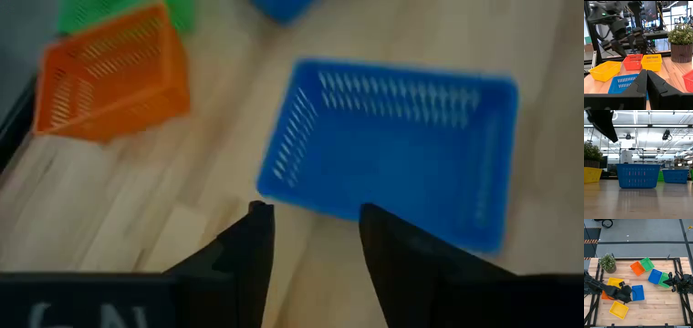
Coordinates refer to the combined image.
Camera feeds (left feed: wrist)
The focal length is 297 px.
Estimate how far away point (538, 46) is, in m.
0.264
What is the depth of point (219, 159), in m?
0.294
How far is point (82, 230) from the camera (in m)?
0.298
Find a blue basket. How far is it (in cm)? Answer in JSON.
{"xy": [392, 150], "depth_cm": 25.6}
